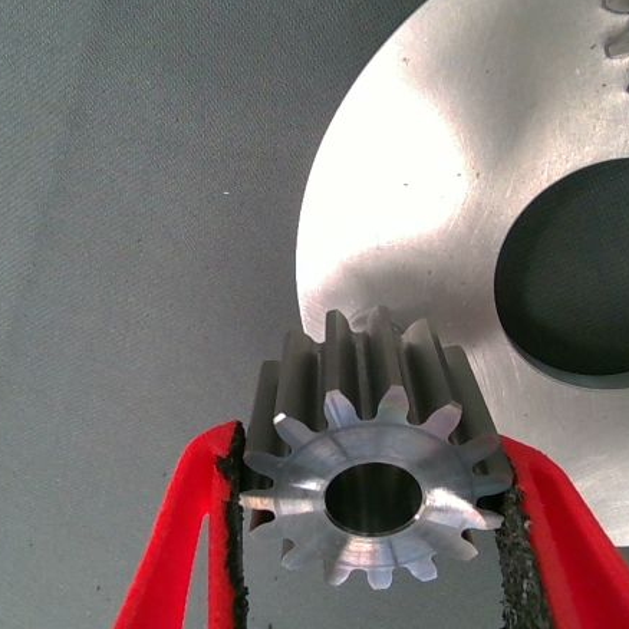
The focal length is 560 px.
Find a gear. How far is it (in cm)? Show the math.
Pixel: (372, 494)
Opposite edges: (368, 580), (389, 322)
Span in pixels = √((389 - 368)² + (580 - 322)²) = 259 px
Real span ≈ 4.2 cm
Distance from the camera = focal length × real span / span in pixels = 560 × 4.2 / 259 = 9.1 cm
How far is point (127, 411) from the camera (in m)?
0.153
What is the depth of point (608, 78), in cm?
10.1
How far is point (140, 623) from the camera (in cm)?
6.0
